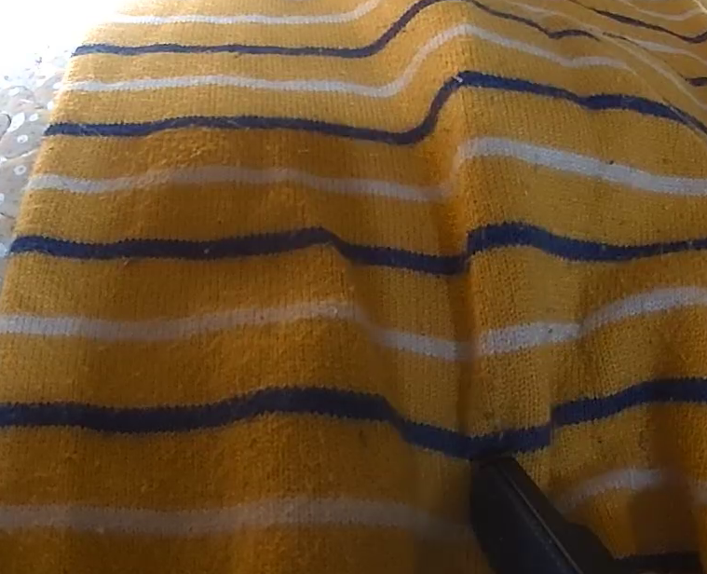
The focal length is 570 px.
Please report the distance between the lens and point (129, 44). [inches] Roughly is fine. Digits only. 7
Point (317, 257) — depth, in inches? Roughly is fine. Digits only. 5
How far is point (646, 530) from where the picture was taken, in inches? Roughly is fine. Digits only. 4
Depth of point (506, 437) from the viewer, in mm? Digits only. 105
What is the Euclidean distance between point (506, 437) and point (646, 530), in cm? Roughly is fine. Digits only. 4
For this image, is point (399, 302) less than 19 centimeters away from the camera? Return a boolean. true
